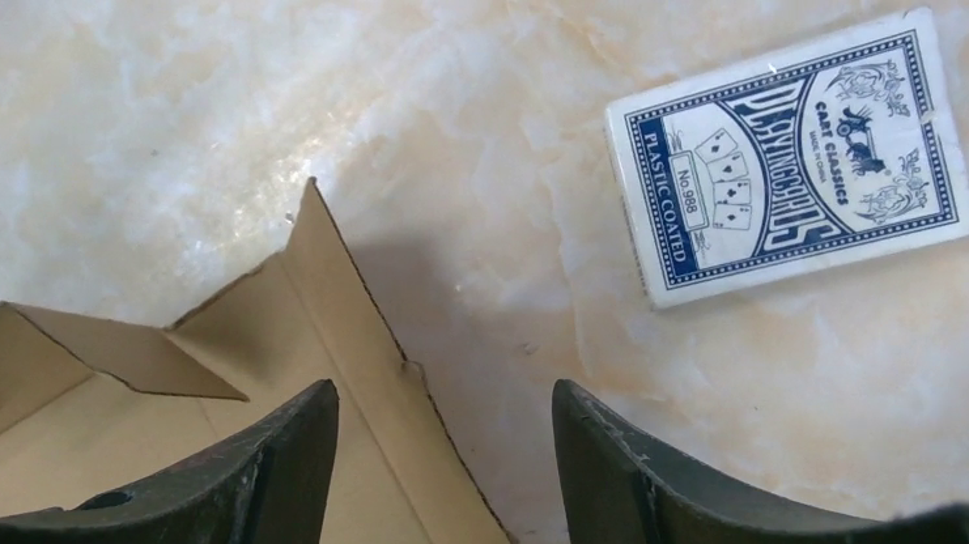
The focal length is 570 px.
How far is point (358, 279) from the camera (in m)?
0.211
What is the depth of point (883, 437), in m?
0.181
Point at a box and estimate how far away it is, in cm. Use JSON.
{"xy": [68, 402], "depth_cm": 23.9}
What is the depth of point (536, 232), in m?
0.198
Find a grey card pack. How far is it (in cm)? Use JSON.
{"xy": [787, 160], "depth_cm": 16.4}
